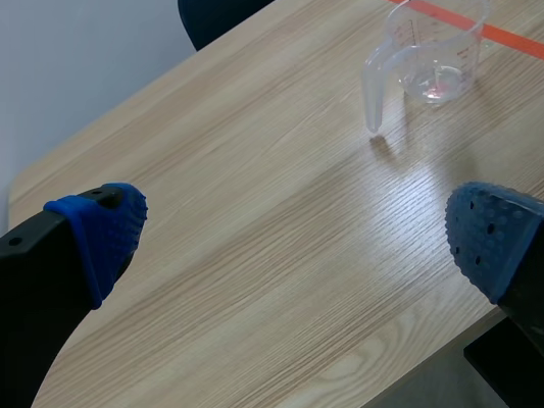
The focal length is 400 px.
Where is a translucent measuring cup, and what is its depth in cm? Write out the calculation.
Location: (435, 29)
Edge pixels: (401, 3), (443, 101)
Apparent span = √((443 - 401)² + (101 - 3)²) = 107 px
Physical span ≈ 11.1 cm
Depth = focal length × physical span / apparent span = 400 × 11.1 / 107 = 41.5 cm
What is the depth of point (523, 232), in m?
0.079
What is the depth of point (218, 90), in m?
0.599
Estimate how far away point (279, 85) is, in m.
0.549
